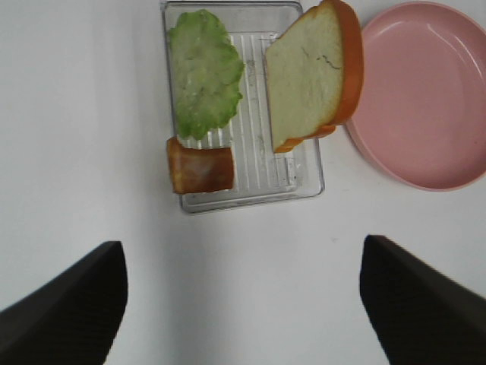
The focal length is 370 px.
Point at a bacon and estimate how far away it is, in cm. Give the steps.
Location: (198, 170)
Edges: (169, 165), (232, 162)
Span in pixels = sqrt((232 - 169)^2 + (165 - 162)^2) = 63 px
Actual span: about 6.3 cm
Depth = focal length * actual span / span in pixels = 370 * 6.3 / 63 = 37.0 cm
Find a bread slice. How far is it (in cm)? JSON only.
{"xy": [314, 62], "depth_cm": 29.8}
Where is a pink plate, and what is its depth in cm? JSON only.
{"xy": [418, 125], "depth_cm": 42.5}
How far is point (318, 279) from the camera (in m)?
0.39
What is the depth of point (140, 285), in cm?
34.5
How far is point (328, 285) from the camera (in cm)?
38.6
